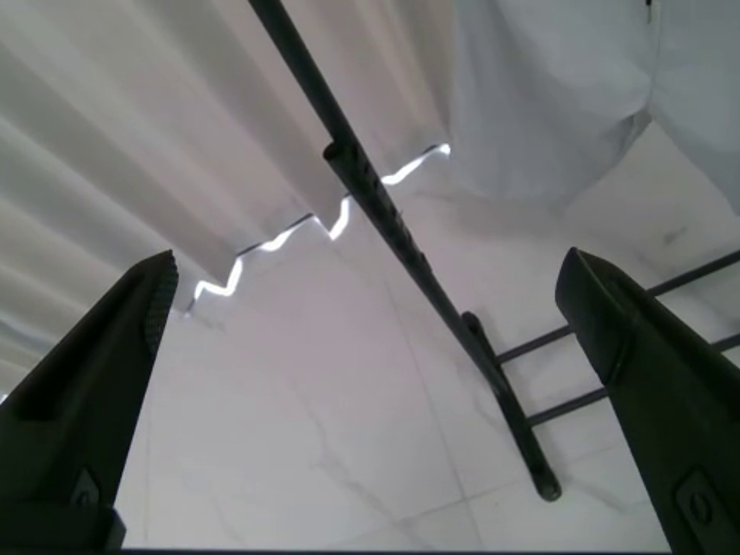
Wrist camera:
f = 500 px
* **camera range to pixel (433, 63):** 48.2 inches
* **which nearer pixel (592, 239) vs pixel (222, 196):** Pixel (592, 239)
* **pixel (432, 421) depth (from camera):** 42.8 inches
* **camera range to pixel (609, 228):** 45.7 inches
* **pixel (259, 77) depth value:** 44.6 inches
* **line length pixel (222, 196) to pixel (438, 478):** 35.9 inches
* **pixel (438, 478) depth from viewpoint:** 40.3 inches
